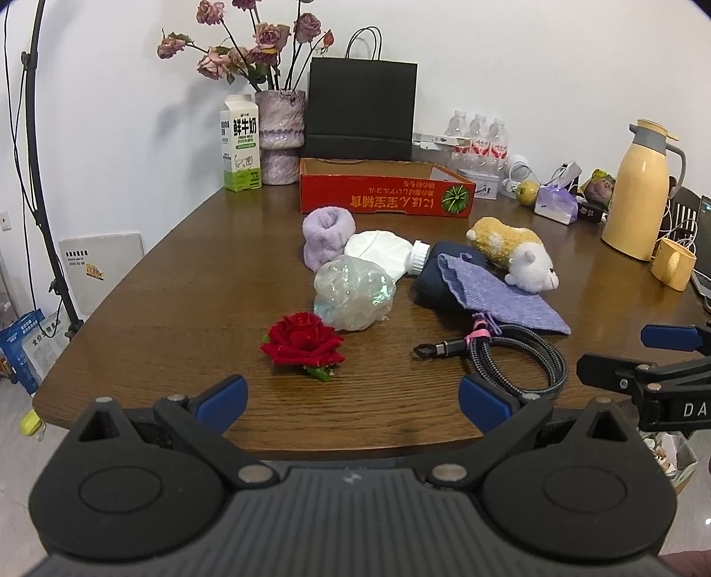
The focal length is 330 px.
Q1. Relative to the photo, should the red fabric rose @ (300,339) be pushed down or up so it arrives at the red box @ (369,187)?
A1. up

Q2. Which way does the red box @ (369,187) need to move relative to the camera to reach the red fabric rose, farther or closer?
A2. closer

Q3. Is the red fabric rose slimmer than 4 inches?
A3. yes

